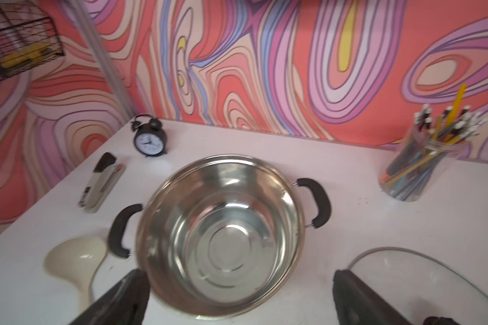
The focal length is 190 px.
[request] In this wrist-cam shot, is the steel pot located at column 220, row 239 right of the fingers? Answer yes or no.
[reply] No.
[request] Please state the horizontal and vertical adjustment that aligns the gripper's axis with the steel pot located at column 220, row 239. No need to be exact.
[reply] 0.06 m left; 0.21 m down.
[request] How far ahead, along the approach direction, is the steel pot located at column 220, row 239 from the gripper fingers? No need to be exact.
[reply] Roughly 0.24 m.
